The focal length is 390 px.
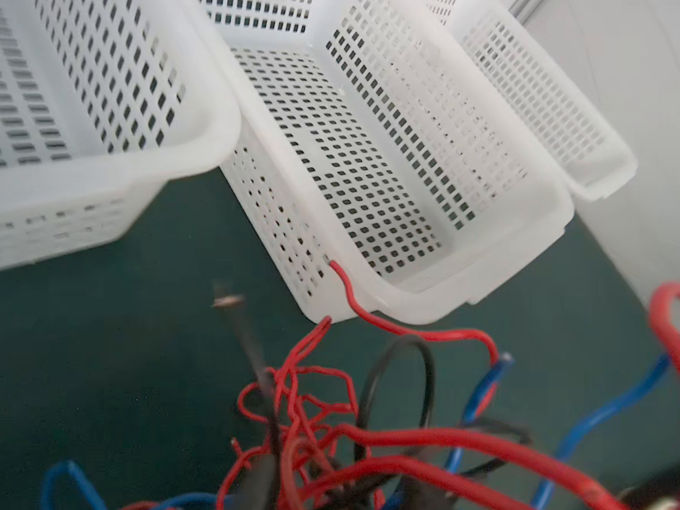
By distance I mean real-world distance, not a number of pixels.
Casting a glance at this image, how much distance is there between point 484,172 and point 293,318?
22.3cm

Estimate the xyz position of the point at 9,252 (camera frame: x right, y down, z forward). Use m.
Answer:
(-0.151, -0.001, 0.177)

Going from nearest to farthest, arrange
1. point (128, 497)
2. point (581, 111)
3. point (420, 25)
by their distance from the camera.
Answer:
point (128, 497)
point (420, 25)
point (581, 111)

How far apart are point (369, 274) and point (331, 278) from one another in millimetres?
41

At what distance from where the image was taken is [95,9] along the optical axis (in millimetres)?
224

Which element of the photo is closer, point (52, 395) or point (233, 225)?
point (52, 395)

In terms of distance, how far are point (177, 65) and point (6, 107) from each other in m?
0.13

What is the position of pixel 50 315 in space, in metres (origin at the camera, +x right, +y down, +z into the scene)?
(-0.146, 0.029, 0.195)

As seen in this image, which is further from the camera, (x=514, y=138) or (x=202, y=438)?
(x=514, y=138)

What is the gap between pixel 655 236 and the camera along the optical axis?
1.892 feet

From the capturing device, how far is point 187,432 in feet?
0.65

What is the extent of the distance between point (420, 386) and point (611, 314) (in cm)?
33.7

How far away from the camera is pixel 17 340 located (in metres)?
0.18

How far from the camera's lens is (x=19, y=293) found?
193mm

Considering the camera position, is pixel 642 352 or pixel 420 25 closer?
pixel 420 25

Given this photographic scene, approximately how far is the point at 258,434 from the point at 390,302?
0.363 feet

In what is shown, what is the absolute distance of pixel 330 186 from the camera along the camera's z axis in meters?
0.34

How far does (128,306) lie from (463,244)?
28.3cm

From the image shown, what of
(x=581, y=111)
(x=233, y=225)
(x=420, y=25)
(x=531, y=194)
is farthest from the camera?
(x=581, y=111)

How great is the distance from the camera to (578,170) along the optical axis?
538 mm

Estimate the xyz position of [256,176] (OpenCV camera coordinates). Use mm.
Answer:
(-51, -44, 236)

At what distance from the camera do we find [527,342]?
0.37 metres

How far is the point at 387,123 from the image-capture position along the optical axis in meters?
0.41
